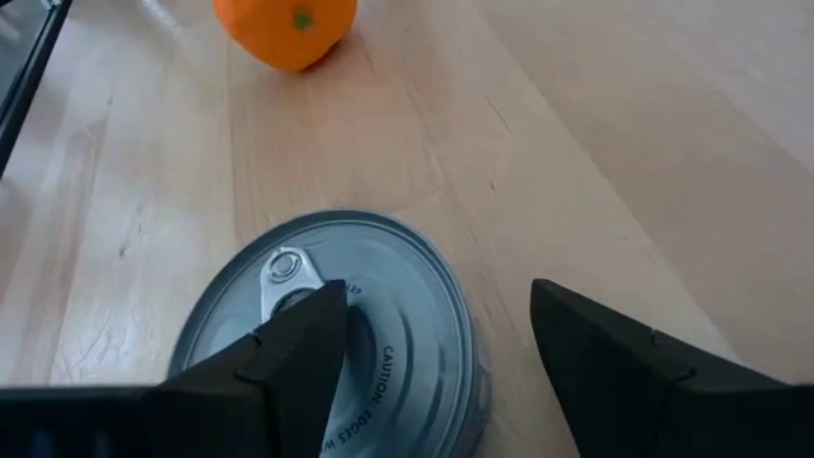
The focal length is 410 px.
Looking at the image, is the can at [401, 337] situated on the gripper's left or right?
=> left
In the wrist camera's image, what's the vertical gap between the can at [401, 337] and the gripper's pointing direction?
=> 0.6 cm down
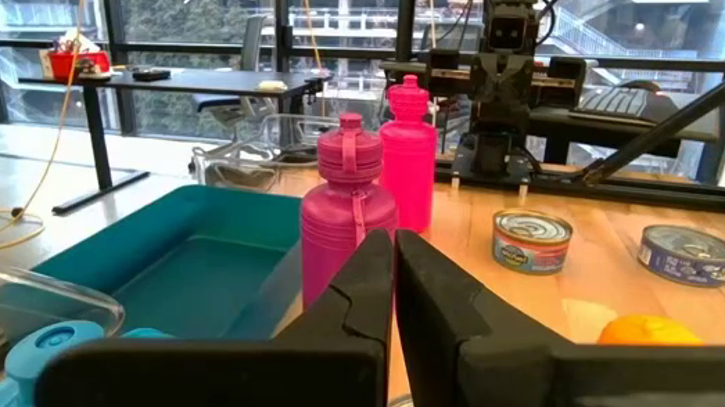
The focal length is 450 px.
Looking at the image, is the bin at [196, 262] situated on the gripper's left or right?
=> left
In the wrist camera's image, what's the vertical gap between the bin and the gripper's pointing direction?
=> 21.1 cm down
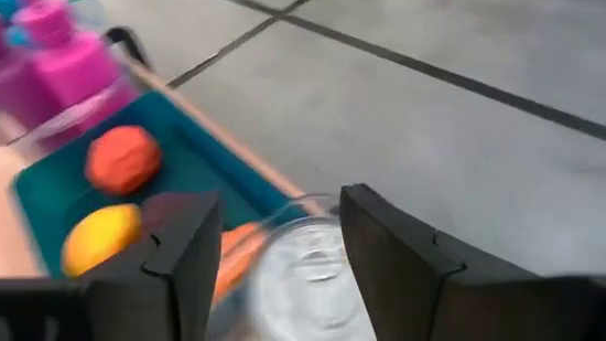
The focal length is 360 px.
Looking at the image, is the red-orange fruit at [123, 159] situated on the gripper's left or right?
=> left
